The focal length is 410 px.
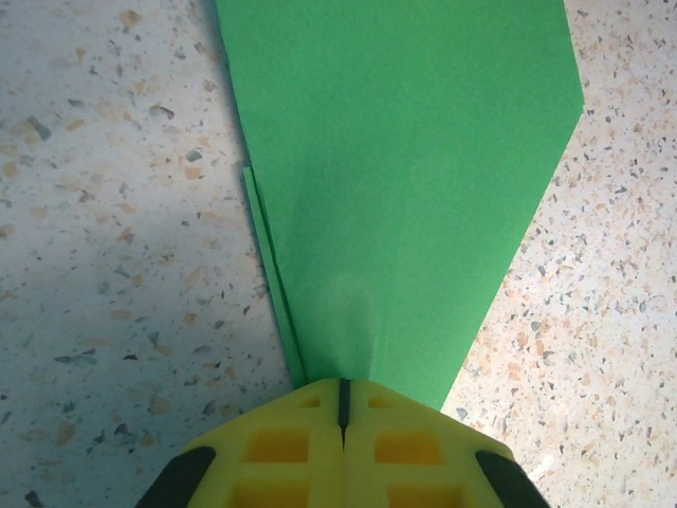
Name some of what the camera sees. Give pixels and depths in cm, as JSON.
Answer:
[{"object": "paper", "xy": [402, 159], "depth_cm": 10.0}]

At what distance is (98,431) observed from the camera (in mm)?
78

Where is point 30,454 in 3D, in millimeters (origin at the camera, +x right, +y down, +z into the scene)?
(-56, 37, 74)

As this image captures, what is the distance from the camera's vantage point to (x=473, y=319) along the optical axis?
0.356 ft

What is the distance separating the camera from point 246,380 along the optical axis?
0.289 ft

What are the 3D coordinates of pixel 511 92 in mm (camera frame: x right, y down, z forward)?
(48, -44, 113)

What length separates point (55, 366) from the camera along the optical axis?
7.6 centimetres

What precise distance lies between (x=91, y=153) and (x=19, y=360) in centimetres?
4.0

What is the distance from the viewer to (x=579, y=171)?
123 mm

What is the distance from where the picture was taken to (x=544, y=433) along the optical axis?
0.382 feet

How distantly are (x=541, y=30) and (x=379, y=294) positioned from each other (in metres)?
0.090

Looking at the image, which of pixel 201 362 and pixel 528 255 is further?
pixel 528 255

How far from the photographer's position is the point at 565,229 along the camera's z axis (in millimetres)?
121

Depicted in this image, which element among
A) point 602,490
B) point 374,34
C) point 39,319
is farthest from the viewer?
point 602,490

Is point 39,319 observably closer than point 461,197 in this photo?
Yes

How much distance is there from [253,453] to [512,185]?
9.3 cm

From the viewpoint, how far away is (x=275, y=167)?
0.296ft

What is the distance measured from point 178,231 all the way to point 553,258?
102mm
